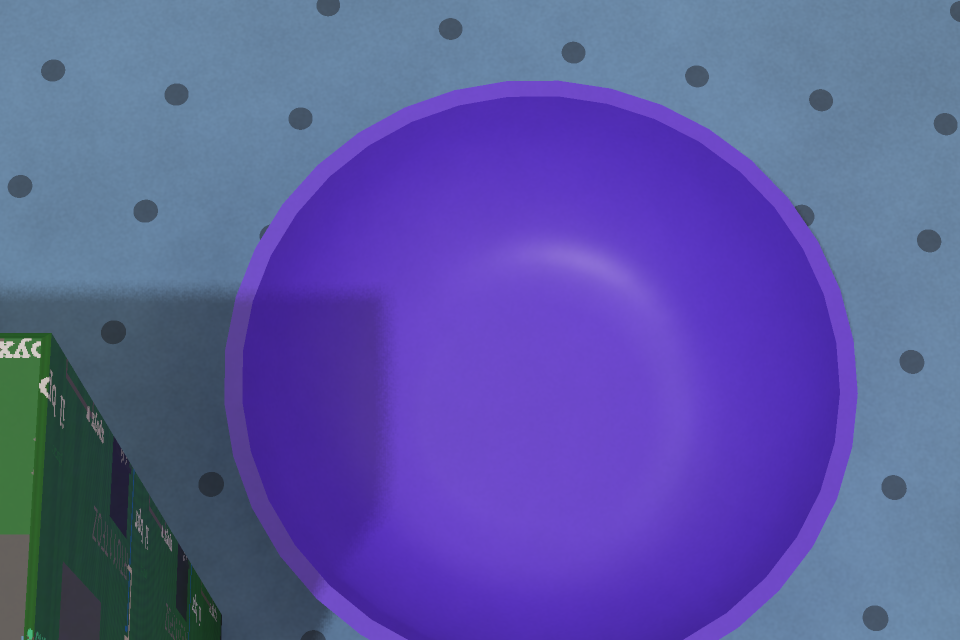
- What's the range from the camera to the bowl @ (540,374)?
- 375 mm
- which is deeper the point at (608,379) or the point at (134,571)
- The point at (608,379)
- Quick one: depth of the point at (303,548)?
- 340 mm
